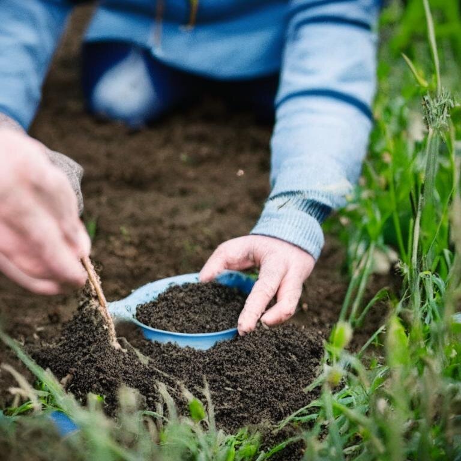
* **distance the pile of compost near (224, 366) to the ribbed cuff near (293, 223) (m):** 0.24
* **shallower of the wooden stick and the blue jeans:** wooden stick
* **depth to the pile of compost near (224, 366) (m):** 1.16
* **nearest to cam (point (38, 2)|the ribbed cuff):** ribbed cuff
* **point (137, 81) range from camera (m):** 2.03
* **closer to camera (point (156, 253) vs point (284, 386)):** point (284, 386)
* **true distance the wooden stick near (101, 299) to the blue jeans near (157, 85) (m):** 0.96
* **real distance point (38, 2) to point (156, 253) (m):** 0.64
